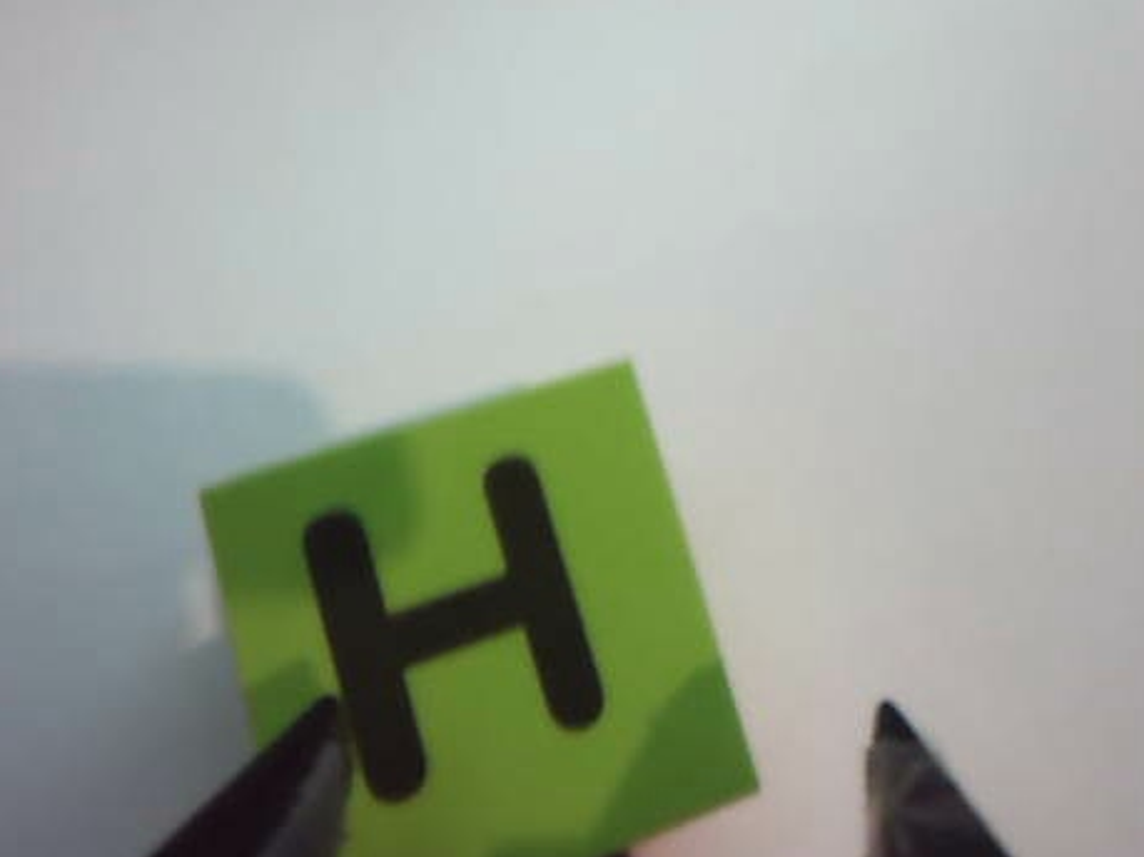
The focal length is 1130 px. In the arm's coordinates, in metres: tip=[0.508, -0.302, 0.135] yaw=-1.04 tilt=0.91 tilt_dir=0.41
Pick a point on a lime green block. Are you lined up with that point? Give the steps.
Lime green block: pixel (474, 601)
Where the gripper would land if lowered straight down: (583, 747)
Error right in the picture ≈ -0.013 m
Error up in the picture ≈ 0.015 m
Picture right, in the arm's axes = (cos(yaw), sin(yaw)) = (cos(-1.04), sin(-1.04)) = (0.506, -0.862)
Picture up, in the arm's axes = (-sin(yaw), cos(yaw)) = (0.862, 0.506)
Move = error right × picture right + error up × picture up = -0.013 × (0.506, -0.862) + 0.015 × (0.862, 0.506) = (0.006, 0.019) m
New position = tip + move = (0.508, -0.302) + (0.006, 0.019) = (0.514, -0.283) m
Distance to move = √(0.006² + 0.019²) = 0.01992 m
Lined up (within 0.02 m)? 0.01992 < 0.02, so yes
